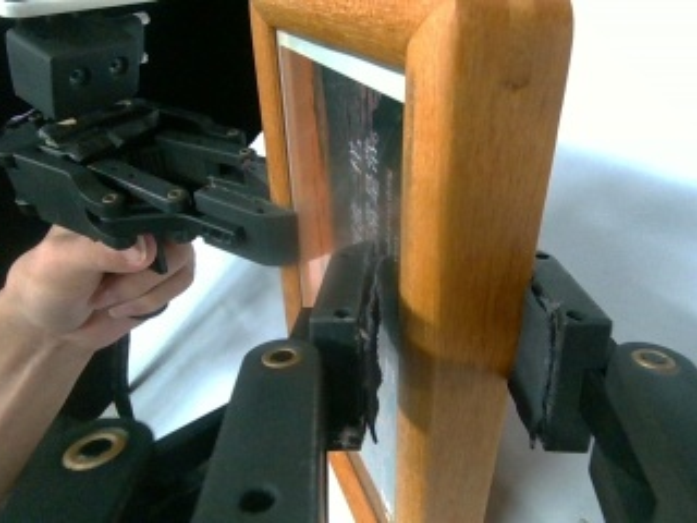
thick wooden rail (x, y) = (x=484, y=162)
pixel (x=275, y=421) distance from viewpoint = 6 centimeters
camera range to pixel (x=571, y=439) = 8 centimeters
